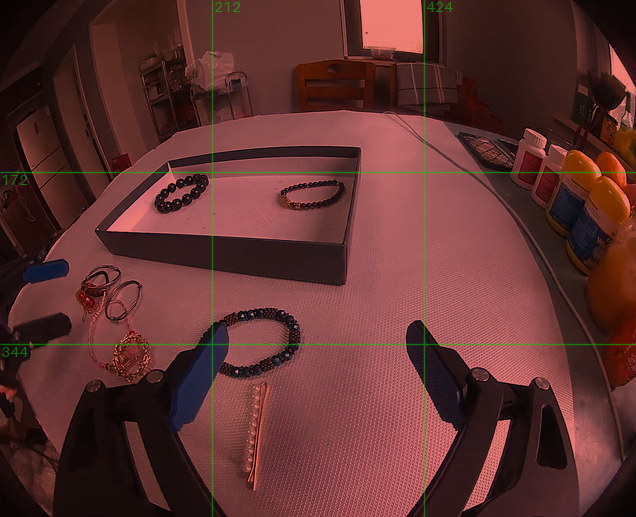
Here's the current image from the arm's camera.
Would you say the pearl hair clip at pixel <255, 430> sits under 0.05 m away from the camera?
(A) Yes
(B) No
(B)

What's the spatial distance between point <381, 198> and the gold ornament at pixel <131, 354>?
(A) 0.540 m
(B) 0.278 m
(B)

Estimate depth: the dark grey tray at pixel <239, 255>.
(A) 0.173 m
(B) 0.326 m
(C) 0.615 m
(A)

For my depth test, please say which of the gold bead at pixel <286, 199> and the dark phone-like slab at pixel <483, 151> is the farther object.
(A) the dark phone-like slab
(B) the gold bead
(A)

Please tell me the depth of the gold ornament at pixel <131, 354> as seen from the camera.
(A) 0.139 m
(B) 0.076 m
(A)

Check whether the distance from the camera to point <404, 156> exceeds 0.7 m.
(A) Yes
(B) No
(B)

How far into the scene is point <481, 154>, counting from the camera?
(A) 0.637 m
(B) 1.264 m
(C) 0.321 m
(C)

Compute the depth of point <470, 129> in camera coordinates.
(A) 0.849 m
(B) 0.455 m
(B)

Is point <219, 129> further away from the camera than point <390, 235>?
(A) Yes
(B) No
(A)

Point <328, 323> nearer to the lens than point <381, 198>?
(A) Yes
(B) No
(A)

